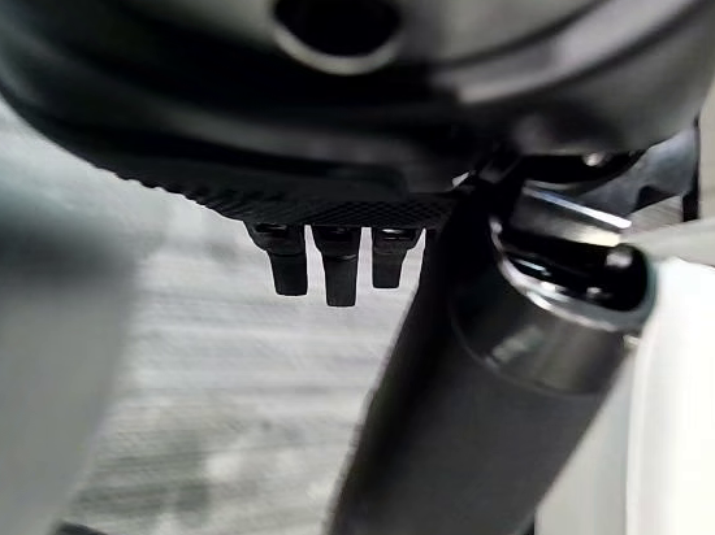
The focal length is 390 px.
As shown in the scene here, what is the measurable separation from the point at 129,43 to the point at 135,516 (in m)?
0.61

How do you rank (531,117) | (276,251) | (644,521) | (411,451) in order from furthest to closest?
(644,521)
(276,251)
(411,451)
(531,117)

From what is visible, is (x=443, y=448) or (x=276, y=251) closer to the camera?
(x=443, y=448)

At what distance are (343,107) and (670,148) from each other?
0.159ft

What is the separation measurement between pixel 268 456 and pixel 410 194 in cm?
58.3

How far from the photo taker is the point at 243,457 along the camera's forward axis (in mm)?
546

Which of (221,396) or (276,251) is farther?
(221,396)

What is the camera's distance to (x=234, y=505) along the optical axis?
1.756 feet

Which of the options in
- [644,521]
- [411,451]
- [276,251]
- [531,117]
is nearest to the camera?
[531,117]

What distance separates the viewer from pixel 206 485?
1.719ft

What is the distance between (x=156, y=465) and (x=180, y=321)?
0.606ft

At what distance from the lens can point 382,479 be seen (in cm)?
7.6

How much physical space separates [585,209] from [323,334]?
1.850 feet

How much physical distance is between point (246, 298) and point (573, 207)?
21.28 inches

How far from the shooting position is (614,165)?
5.9 cm

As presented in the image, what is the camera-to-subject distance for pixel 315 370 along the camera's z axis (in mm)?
597

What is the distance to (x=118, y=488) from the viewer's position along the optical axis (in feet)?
1.59

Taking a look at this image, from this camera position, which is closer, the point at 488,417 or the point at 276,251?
the point at 488,417

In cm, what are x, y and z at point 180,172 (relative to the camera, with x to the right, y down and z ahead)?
(-2.7, -1.5, 6.5)

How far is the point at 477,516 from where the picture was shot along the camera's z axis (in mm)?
72

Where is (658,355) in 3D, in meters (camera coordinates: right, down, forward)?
(0.355, 0.103, 0.436)

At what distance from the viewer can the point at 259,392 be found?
22.09 inches

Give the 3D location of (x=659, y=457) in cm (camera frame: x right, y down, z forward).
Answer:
(34.8, 21.9, 41.5)
